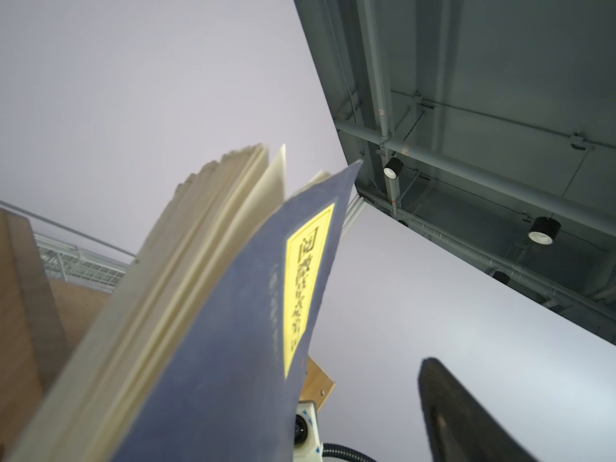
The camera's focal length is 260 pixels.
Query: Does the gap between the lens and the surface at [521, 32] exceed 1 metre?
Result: yes
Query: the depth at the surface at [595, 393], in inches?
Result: ~23.7 inches
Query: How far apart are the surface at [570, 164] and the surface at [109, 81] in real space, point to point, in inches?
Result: ~133.0 inches
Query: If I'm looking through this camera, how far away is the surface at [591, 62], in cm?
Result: ~171.9 centimetres
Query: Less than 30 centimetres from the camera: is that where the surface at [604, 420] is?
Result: no
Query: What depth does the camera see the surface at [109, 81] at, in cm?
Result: ~34.2 centimetres
